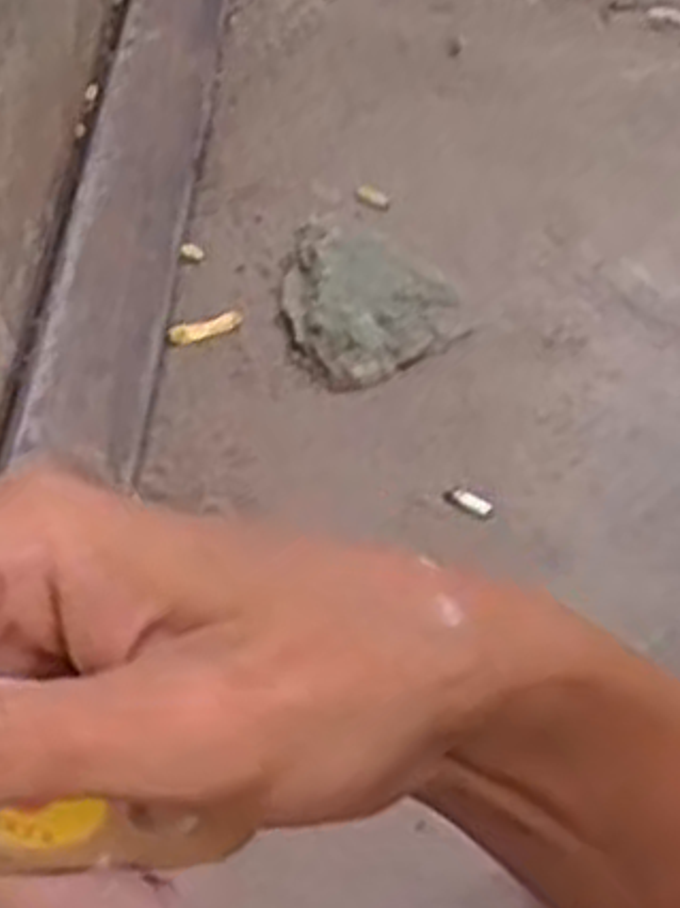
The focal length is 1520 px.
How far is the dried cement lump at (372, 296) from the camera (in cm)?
103.3
